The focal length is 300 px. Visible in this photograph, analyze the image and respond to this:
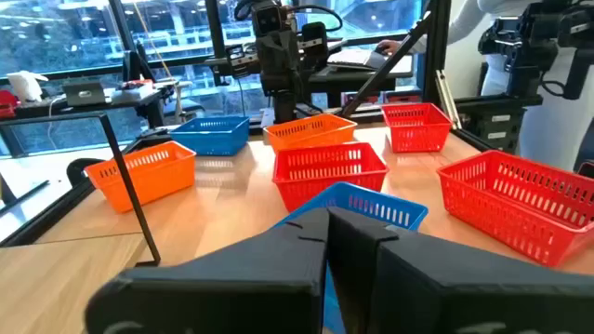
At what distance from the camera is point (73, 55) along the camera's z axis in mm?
2535

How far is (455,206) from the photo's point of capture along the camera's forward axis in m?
0.40

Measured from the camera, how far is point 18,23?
236.4cm

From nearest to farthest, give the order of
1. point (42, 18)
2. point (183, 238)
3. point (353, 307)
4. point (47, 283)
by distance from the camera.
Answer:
point (353, 307) → point (47, 283) → point (183, 238) → point (42, 18)

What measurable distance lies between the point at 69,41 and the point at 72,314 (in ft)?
9.99

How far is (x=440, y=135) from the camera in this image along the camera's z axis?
1.937ft

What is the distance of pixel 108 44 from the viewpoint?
2.56 metres

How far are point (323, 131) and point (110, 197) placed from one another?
452 mm

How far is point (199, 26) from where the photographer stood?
249.4 cm

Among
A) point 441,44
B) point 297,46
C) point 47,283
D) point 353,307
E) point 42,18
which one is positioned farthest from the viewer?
point 42,18

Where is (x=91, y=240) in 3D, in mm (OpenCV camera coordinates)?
(-233, 83, 340)

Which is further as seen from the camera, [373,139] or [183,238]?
[373,139]

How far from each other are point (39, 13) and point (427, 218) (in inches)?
126.98

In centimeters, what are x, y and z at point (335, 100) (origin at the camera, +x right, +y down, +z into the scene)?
(16.1, -28.3, 127.2)

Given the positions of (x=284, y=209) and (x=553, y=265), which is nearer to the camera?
(x=553, y=265)

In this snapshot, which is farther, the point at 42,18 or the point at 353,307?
the point at 42,18

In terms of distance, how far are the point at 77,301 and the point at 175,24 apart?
2.69 metres

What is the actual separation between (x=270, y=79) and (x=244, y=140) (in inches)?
6.16

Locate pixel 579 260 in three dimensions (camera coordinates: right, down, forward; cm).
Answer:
(30.2, 9.9, 31.6)

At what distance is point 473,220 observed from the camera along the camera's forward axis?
0.38 meters

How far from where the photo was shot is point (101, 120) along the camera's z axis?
11.35 inches

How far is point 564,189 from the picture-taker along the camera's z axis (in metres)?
0.36

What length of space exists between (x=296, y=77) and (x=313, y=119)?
0.12 metres
